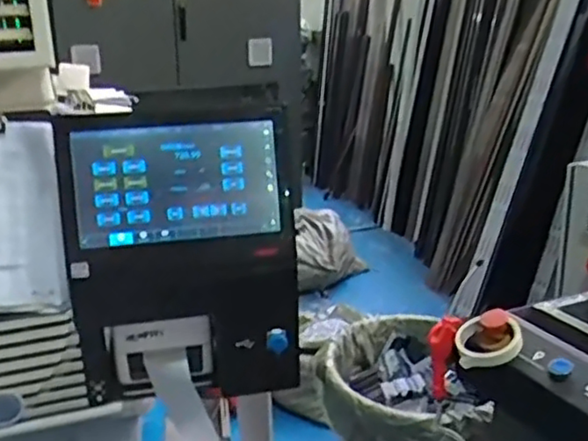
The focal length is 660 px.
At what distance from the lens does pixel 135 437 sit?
2.08 meters

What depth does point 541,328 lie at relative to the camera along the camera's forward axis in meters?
1.00

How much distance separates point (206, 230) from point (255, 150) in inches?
5.89

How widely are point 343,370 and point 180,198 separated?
1.15 meters

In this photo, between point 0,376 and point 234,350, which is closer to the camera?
point 234,350

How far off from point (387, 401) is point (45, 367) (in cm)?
94.2

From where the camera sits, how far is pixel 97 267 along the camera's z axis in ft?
3.39

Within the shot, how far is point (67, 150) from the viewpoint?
0.99 metres

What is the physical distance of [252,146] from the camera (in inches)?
41.60

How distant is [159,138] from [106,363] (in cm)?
39.6

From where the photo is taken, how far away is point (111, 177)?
1.02 metres

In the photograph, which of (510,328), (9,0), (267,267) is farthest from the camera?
(9,0)

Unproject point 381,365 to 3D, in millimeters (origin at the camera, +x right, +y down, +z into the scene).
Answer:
(264, 440, 2024)

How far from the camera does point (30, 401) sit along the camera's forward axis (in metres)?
1.86

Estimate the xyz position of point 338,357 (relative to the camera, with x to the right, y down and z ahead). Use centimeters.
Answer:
(13.6, 42.0, 202.5)

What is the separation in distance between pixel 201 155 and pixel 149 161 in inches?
3.29

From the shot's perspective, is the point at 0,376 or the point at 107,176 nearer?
the point at 107,176

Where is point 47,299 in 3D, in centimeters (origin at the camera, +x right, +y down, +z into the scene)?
(-39.7, 12.7, 105.4)

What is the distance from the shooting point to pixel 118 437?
6.730 feet

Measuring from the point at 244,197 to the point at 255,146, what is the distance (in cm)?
8.4

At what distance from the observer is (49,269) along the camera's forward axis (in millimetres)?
1053

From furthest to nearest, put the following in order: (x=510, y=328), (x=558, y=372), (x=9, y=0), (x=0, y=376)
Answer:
1. (x=0, y=376)
2. (x=9, y=0)
3. (x=510, y=328)
4. (x=558, y=372)

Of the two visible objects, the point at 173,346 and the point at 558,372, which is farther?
the point at 173,346
